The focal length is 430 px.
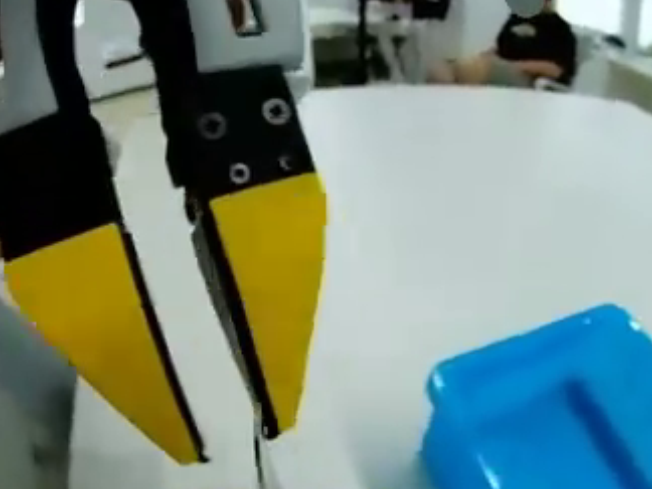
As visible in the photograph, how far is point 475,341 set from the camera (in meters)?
0.238

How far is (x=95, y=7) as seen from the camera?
3091 millimetres

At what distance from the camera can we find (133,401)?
0.208 feet

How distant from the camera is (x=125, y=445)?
0.572 ft

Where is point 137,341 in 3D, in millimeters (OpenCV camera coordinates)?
(-31, 16, 64)

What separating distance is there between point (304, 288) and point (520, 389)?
16.1 centimetres

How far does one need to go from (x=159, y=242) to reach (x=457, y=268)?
0.743ft

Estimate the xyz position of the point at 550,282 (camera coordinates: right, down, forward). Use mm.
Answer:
(167, 24, 284)

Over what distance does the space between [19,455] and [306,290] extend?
19.8cm

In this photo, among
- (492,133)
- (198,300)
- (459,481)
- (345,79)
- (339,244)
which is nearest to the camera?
(459,481)

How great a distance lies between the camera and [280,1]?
0.077m

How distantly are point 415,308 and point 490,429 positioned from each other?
0.093m

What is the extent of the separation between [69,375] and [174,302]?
8.3 cm

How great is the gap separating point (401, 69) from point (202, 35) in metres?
2.382

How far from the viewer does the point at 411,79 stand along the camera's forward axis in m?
2.233

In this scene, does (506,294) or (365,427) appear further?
(506,294)

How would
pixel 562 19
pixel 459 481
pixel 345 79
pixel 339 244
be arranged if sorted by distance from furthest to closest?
pixel 345 79, pixel 562 19, pixel 339 244, pixel 459 481

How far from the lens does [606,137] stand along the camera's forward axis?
594 mm

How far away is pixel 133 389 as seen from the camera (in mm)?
63

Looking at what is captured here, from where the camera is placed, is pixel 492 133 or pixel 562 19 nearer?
pixel 492 133

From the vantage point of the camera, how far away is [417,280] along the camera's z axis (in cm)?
28.3

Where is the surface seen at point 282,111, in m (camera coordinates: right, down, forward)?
(-0.007, -0.025, 0.076)

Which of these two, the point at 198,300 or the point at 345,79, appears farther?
the point at 345,79
